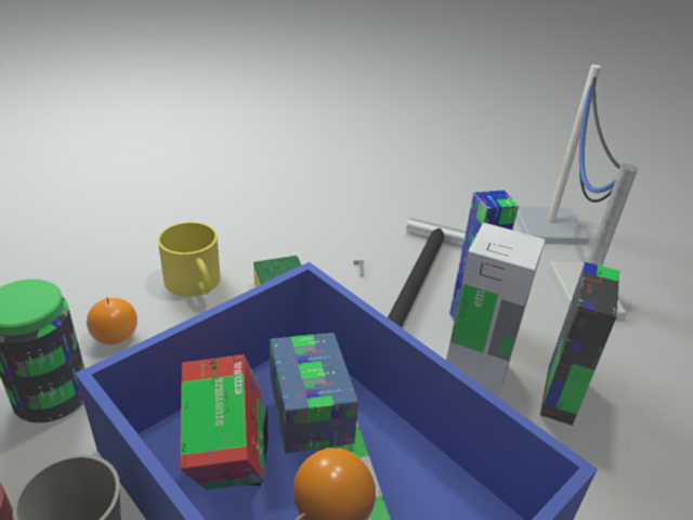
**Distance of the box at pixel (493, 303) from the lens, in centimeters?**
70.3

**Tell me the distance from the viewpoint to the jar at pixel (38, 351). Report lengths in centimeters.**
64.5

**Could you work out the distance between the hammer at pixel (422, 262) and the jar at pixel (38, 351), in centimeters?**
54.5

**What's the additional depth of the hammer at pixel (422, 262) compared with point (414, 496), in centimeters?**
30.4

**Let me know the depth of point (417, 293). Report lengths in centimeters.**
91.2

**Estimate the depth separation of point (405, 261) relative to point (326, 451). Report lengths in centimeters.**
43.4

**I'm trying to figure out if point (387, 4) or point (607, 468) is closer to the camera. Which?**
point (607, 468)

